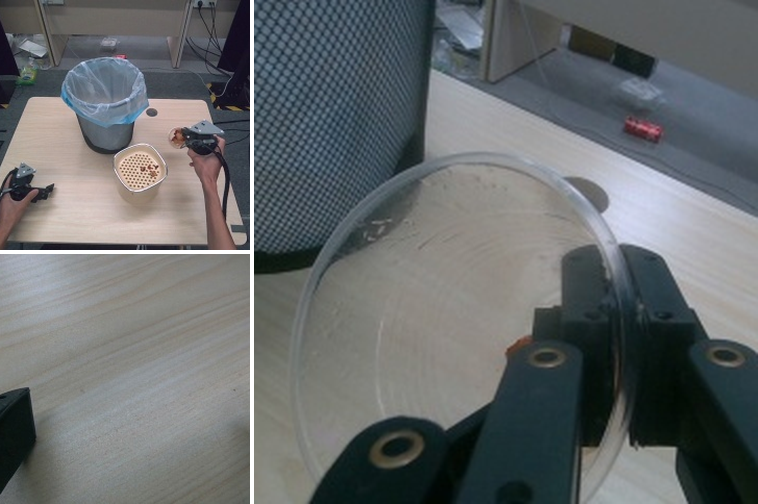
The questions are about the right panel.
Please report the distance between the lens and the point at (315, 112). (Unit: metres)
Estimated at 0.225 metres.
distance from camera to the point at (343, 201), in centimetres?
Estimated at 27.5 centimetres.
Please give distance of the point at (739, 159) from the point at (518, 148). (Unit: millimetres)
Straight line: 1593 millimetres.
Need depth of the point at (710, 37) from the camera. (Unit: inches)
The depth is 50.3 inches.
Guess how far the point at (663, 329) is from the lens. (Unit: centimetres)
Looks like 7.3 centimetres.
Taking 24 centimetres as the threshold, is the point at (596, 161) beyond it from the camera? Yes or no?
yes
